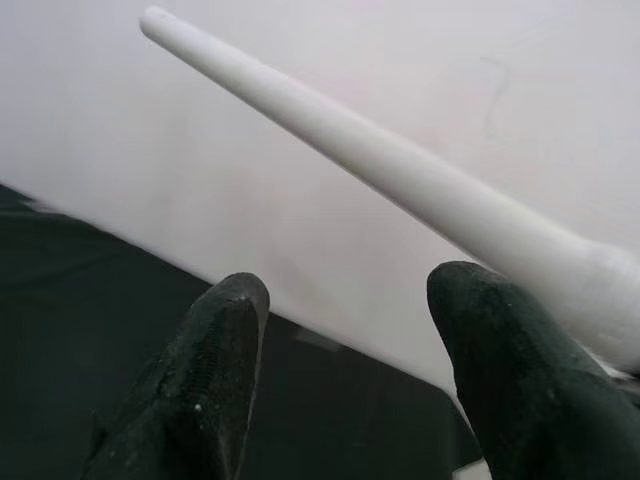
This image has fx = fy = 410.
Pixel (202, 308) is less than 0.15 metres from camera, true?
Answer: Yes
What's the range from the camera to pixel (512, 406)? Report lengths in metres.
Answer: 0.065 metres
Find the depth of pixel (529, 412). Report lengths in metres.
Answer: 0.062 metres
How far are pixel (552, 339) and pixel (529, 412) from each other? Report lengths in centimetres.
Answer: 1.2 centimetres
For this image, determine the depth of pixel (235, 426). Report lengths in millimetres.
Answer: 69 millimetres
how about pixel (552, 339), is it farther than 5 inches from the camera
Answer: No
